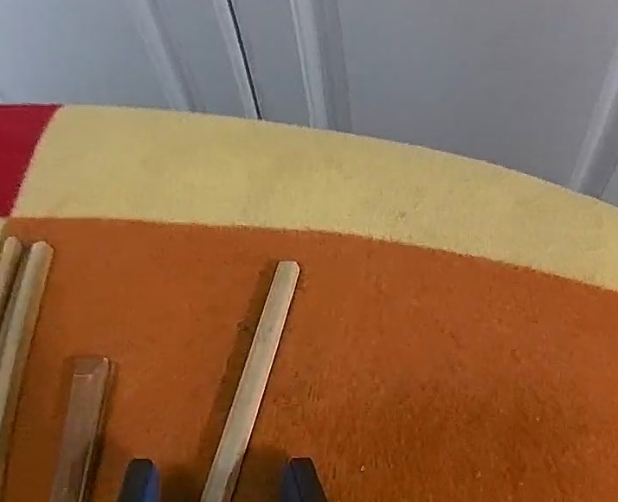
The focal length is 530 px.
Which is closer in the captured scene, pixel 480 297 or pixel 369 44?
pixel 480 297

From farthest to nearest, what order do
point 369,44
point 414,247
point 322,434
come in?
point 369,44 > point 414,247 > point 322,434

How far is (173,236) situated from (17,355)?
6.1 cm

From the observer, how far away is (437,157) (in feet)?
0.56

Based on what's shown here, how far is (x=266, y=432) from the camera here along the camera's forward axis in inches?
5.01

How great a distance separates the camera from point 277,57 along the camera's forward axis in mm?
505

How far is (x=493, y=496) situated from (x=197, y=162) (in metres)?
0.14

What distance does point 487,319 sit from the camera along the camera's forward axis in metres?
0.14

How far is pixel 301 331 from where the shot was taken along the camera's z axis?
0.14m

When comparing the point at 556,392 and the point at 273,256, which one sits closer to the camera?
the point at 556,392

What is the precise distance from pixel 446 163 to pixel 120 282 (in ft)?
0.36

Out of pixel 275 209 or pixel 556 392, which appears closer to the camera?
pixel 556 392

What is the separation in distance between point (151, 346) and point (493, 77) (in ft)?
1.39

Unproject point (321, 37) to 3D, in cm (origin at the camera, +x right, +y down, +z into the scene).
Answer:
(1.8, -19.9, 47.2)

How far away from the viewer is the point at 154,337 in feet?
0.47

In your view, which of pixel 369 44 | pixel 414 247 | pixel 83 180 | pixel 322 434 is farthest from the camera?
pixel 369 44

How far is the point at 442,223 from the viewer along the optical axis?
0.16m

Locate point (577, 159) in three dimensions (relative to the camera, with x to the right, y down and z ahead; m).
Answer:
(0.279, -0.103, 0.499)

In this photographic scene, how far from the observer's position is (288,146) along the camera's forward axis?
0.18 metres

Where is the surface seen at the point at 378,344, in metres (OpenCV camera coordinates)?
(0.019, 0.024, 0.138)

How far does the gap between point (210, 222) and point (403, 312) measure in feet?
0.21

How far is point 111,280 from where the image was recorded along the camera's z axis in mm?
156

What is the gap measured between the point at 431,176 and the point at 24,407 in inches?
5.64
